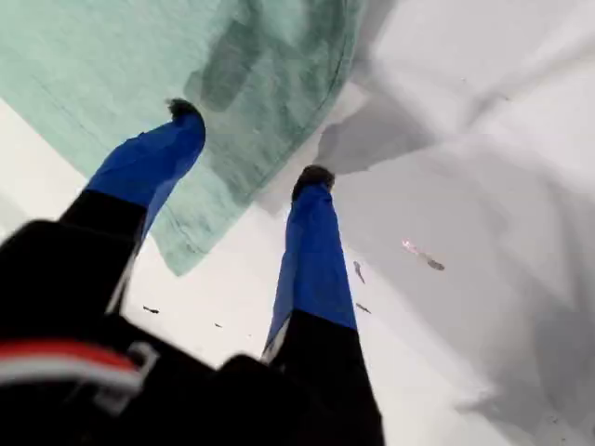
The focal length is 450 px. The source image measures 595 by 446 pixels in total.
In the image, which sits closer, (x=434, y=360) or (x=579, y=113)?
(x=579, y=113)

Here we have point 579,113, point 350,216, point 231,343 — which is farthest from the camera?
point 231,343

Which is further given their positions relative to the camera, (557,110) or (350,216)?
(350,216)

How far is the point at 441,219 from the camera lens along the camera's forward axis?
0.18 metres

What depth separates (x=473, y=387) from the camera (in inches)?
8.30

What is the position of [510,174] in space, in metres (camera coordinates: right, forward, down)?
(0.074, 0.157, -0.017)

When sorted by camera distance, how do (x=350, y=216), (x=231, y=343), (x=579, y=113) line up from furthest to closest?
(x=231, y=343) > (x=350, y=216) > (x=579, y=113)

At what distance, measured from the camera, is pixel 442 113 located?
0.16 meters

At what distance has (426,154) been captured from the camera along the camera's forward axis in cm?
16.9

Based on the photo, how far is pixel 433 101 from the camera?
15.8 cm

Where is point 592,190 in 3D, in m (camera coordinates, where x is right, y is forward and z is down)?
(0.095, 0.147, -0.011)

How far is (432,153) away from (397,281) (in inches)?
2.44

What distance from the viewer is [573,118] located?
138mm

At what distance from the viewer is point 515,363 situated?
7.65 inches

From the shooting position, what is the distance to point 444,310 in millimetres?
199

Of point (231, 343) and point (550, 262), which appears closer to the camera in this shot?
point (550, 262)

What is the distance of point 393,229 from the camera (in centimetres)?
19.0

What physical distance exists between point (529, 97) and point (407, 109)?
0.04 m

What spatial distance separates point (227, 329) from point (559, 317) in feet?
0.60

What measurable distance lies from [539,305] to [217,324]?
188mm

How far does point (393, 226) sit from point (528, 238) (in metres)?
0.05

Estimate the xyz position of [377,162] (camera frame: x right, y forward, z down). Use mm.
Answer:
(33, 179, -24)
